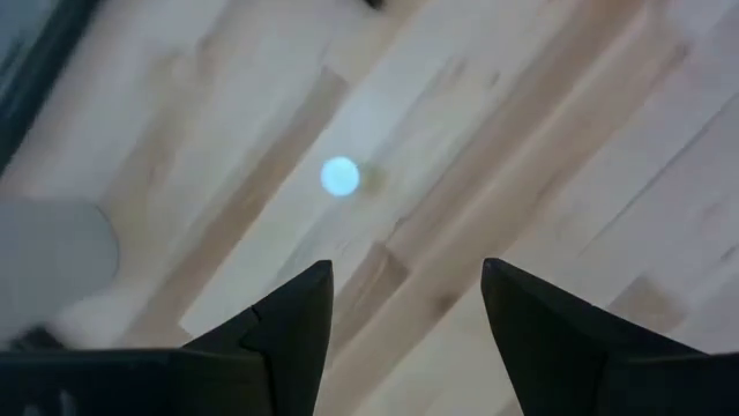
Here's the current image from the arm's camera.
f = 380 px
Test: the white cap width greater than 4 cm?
no

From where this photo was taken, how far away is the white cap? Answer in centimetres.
approximately 24.9 cm

